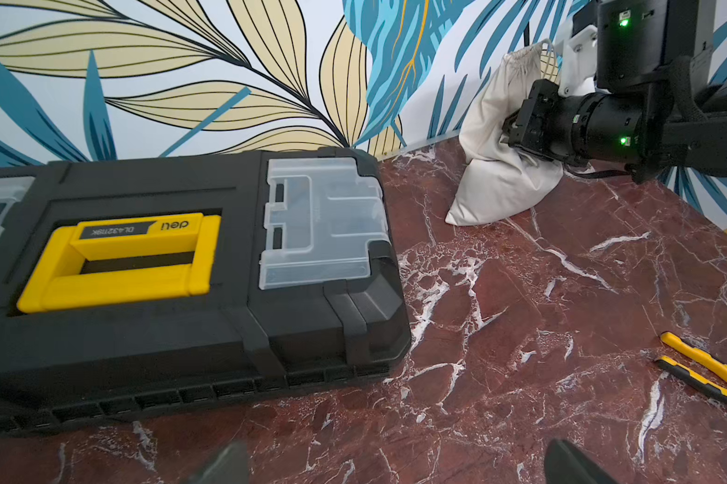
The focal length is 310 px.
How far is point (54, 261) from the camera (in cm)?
22.6
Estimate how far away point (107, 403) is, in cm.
24.7
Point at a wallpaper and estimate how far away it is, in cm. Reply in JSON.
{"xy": [191, 71], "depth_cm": 38.0}
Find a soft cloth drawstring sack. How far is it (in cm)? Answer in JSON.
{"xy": [484, 163], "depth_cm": 43.7}
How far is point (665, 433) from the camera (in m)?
0.366
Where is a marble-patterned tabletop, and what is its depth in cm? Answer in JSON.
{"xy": [552, 336], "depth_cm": 41.9}
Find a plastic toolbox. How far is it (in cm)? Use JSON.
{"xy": [143, 346], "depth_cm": 20.9}
